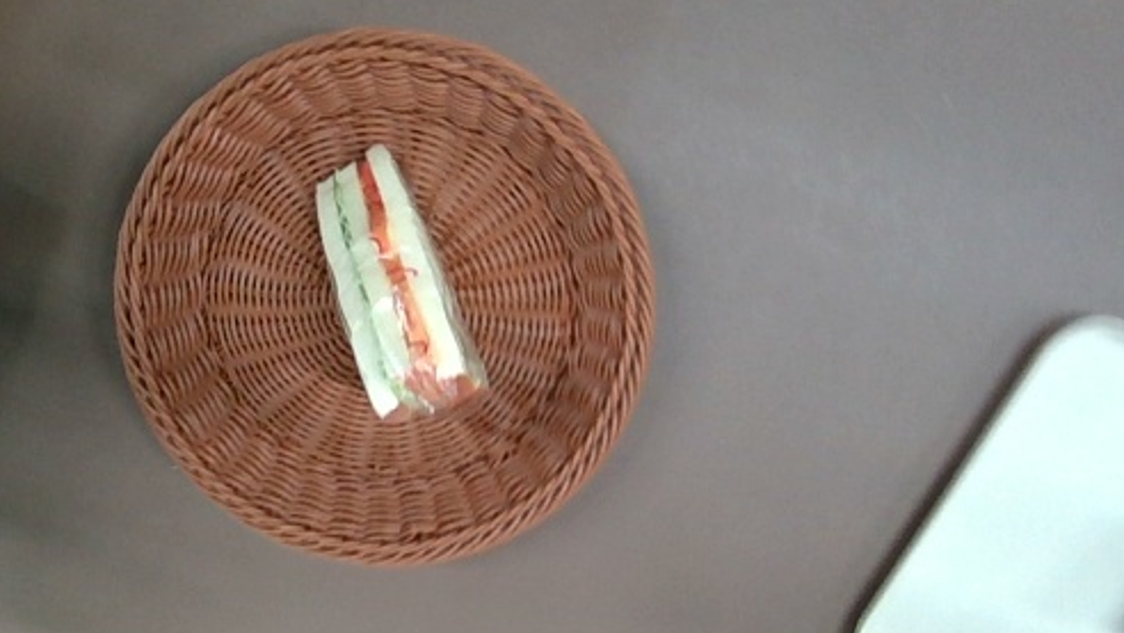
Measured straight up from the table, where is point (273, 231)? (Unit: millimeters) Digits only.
19
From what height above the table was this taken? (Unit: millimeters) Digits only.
530
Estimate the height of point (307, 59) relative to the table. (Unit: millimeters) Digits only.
60
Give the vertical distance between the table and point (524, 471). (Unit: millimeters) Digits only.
37
